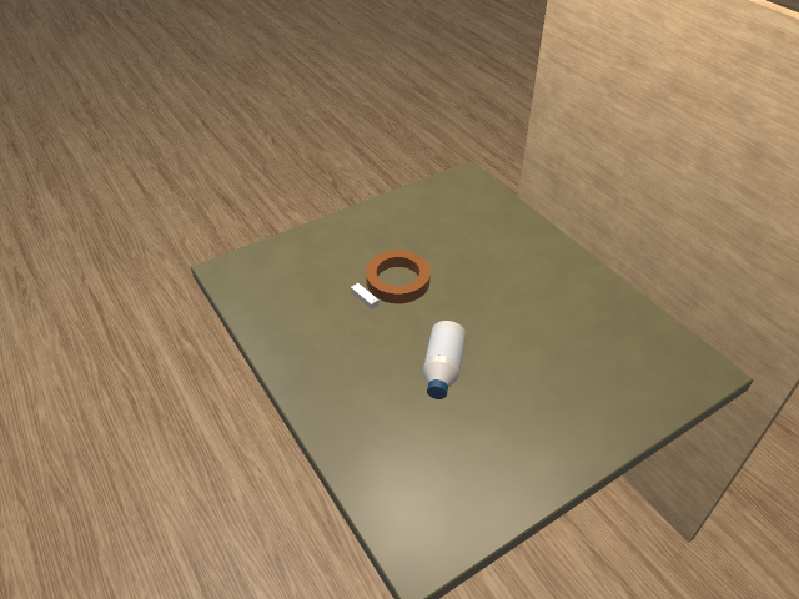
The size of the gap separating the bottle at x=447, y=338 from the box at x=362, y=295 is 12 cm.
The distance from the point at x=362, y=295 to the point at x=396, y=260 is 11 cm.
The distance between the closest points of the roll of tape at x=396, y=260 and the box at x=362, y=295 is 1 cm.
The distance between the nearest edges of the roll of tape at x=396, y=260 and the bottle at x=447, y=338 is 10 cm.
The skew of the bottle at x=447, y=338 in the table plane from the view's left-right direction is 79 deg.
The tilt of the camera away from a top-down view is 45 deg.
